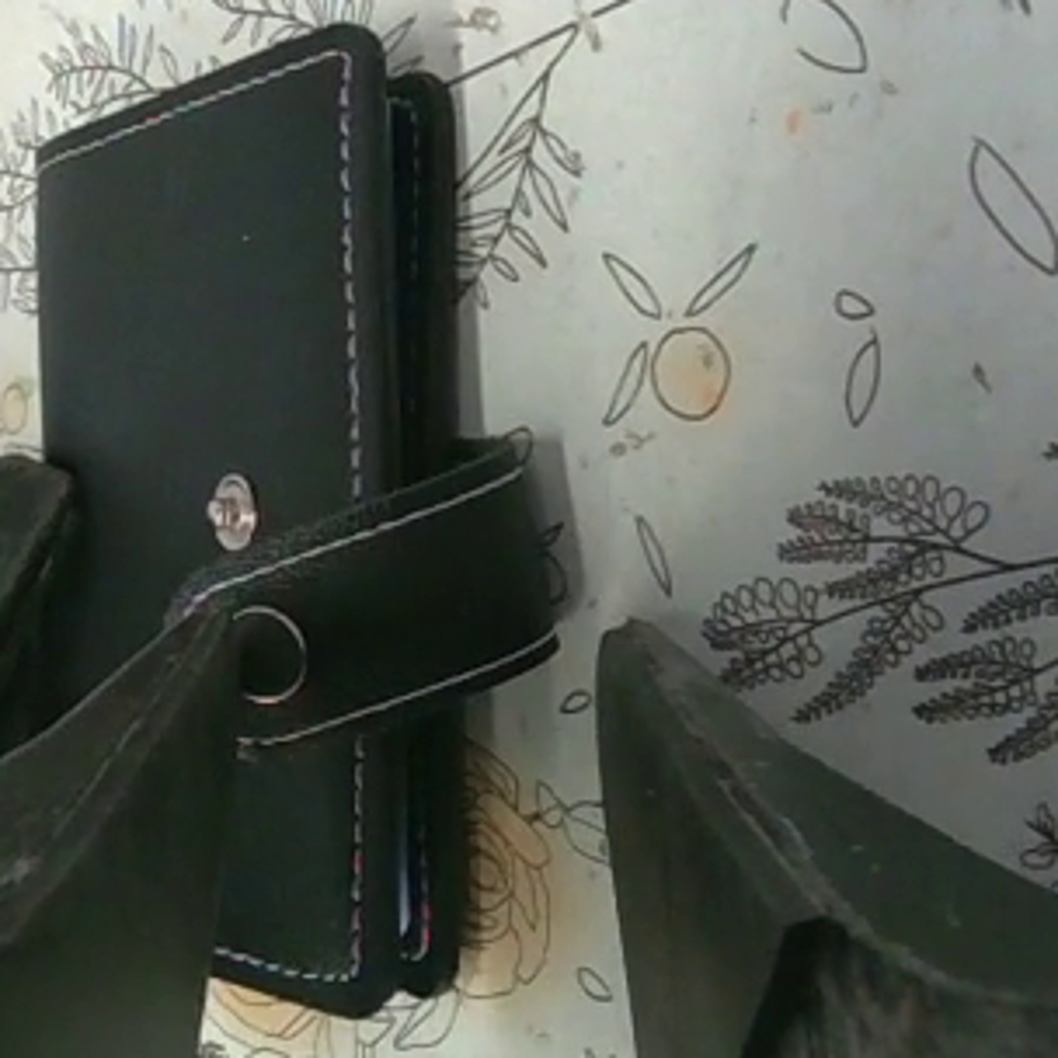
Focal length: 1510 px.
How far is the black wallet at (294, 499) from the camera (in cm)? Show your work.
Real size ≈ 10.5 cm
Opposite edges: (288, 47), (302, 1001)
Size in the image = √((302 - 288)² + (1001 - 47)²) = 954 px
Distance from the camera = focal length × real size / size in the image = 1510 × 10.5 / 954 = 16.6 cm
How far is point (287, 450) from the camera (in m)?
0.17
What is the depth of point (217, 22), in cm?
19.8
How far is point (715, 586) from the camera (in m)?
0.14
